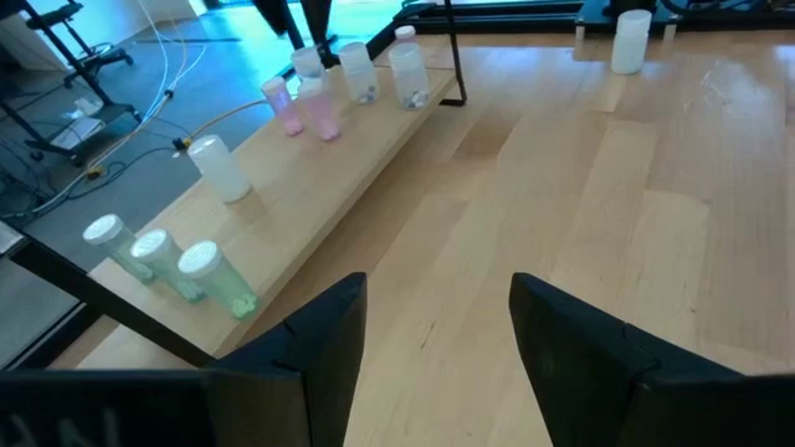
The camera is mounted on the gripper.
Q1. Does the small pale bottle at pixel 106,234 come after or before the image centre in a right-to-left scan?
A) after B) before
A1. A

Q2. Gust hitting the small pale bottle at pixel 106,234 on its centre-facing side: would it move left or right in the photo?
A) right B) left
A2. B

